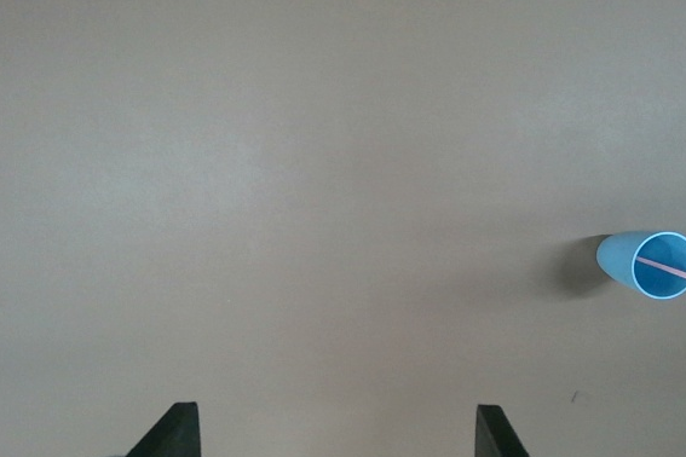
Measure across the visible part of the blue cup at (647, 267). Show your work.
Actual size ≈ 7.5 cm
Endpoints: (647, 231), (647, 295)
Size in pixels = 295 − 231 = 64 px
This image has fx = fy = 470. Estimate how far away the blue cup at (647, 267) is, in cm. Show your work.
Depth = focal length × actual size ÷ size in pixels = 470 × 7.5 ÷ 64 = 55.1 cm
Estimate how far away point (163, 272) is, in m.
0.61
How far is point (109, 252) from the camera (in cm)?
61.0
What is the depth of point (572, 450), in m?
0.67
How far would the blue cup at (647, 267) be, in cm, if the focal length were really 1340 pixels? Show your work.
Depth = focal length × actual size ÷ size in pixels = 1340 × 7.5 ÷ 64 = 157.0 cm
